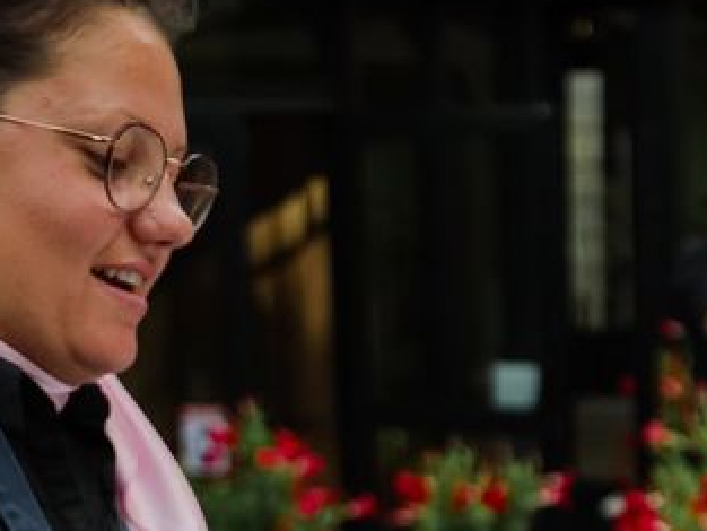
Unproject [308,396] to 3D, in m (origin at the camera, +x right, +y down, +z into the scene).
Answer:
(-0.21, 0.64, 6.11)

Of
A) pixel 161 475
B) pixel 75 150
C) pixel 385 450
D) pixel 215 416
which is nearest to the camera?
pixel 75 150

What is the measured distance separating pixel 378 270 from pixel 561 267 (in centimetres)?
85

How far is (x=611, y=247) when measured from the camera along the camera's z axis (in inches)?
270

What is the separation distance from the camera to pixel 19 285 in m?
1.10

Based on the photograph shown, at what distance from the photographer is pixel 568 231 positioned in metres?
6.34

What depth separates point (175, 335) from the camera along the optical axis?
6.12 metres

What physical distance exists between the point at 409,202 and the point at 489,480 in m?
1.68

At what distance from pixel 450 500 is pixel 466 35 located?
96.2 inches

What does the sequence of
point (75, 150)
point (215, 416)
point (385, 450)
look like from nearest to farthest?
point (75, 150) → point (215, 416) → point (385, 450)

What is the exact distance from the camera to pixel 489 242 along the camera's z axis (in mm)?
5909

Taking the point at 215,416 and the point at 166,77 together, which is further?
the point at 215,416

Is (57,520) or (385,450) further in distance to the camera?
(385,450)

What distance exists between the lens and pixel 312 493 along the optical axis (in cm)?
429

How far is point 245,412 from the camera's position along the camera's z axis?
15.8 feet

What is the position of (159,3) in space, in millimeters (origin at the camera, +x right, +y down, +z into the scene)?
(-182, -248, 1186)

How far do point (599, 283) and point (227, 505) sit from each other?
3264mm

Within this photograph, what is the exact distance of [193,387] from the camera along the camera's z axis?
20.2 feet

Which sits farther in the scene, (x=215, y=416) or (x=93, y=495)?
(x=215, y=416)

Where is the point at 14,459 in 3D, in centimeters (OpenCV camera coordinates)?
(-29, 17, 110)

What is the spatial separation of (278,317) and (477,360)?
3.24 ft

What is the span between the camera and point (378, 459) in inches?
226

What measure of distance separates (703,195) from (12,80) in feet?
21.0
